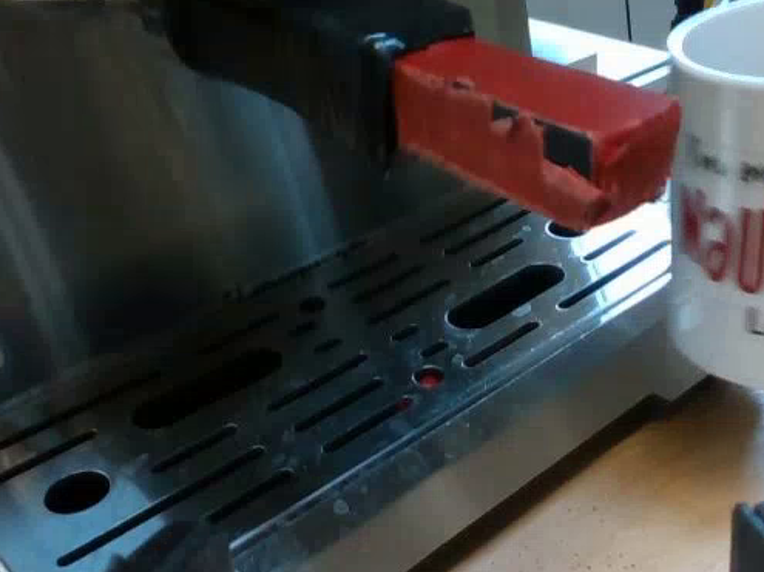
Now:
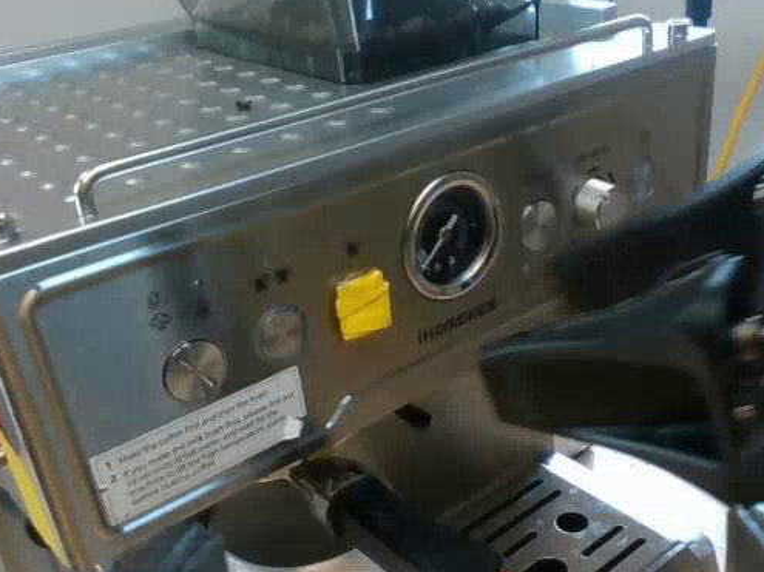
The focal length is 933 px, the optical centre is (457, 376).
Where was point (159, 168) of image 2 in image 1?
out of view
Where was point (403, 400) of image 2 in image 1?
out of view
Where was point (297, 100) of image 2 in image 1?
out of view
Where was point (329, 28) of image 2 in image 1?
out of view
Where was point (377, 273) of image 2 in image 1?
out of view
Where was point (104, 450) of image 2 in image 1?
out of view
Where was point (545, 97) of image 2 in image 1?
out of view
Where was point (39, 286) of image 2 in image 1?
out of view
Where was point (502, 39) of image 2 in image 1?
out of view
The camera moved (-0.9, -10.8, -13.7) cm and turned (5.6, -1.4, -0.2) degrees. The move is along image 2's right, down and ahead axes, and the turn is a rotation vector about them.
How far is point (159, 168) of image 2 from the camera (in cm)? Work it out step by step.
In image 1: out of view, so can't triangulate
Depth ≈ 27.3 cm
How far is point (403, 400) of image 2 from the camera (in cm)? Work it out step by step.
In image 1: out of view, so can't triangulate
Depth ≈ 34.4 cm
